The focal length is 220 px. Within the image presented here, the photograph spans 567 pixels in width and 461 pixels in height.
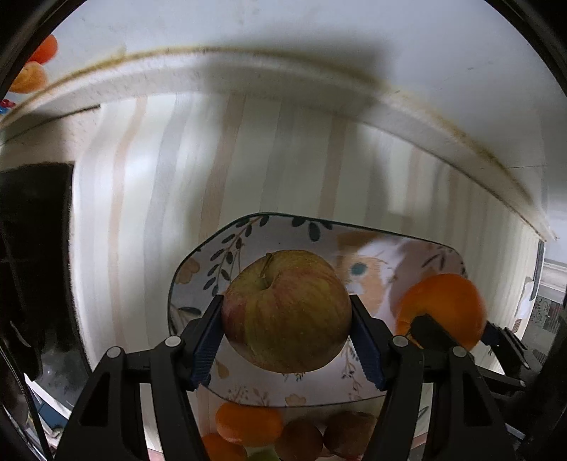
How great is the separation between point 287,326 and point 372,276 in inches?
4.91

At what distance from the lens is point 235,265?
155 mm

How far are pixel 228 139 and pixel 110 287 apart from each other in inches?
7.15

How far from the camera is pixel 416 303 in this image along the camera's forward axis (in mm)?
144

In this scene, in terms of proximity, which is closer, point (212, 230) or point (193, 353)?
point (193, 353)

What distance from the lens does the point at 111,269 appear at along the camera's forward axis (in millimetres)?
159

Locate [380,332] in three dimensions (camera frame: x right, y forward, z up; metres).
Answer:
(0.040, 0.078, -0.038)

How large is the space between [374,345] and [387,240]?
0.118 meters

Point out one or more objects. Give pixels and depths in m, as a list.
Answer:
- red-green apple [287,308]: 0.083 m
- floral plate [212,255]: 0.150 m
- orange [442,304]: 0.125 m
- striped cloth [159,212]: 0.161 m

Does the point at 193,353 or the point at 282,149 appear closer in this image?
the point at 193,353

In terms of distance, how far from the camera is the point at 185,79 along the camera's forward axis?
0.118m

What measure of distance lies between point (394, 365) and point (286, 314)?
47mm

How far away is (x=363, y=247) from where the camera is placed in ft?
0.563

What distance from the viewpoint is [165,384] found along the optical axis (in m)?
0.049

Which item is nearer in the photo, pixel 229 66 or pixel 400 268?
pixel 229 66

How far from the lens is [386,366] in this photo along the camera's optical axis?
6.2cm

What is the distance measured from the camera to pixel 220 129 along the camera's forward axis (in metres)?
0.160

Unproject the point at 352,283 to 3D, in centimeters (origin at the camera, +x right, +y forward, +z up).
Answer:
(5.9, 18.1, -3.8)
